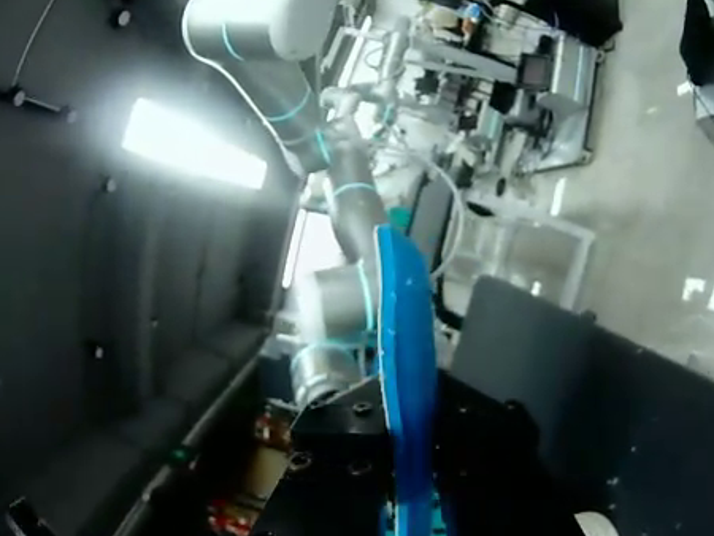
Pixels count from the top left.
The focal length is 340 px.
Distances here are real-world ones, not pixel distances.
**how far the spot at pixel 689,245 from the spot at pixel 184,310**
about 4.38 metres

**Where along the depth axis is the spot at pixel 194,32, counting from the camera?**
about 0.30 metres

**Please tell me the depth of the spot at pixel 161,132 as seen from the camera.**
about 1.66 metres

